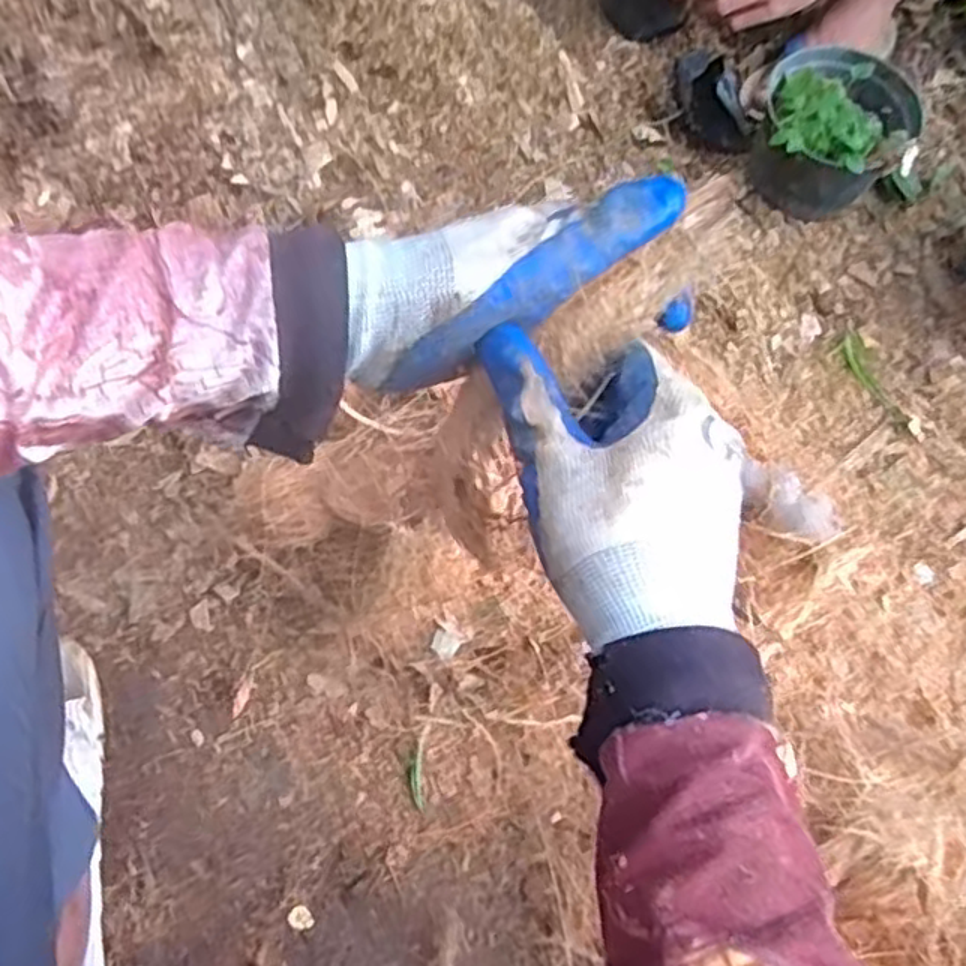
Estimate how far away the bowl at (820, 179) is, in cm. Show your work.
Endpoints: (756, 133), (921, 133)
True size ~ 16.3 cm
Size in the image = 921 - 756 = 165 px
Focal length ~ 880 px
Distance = focal length * true size / size in the image = 880 * 16.3 / 165 = 86.9 cm
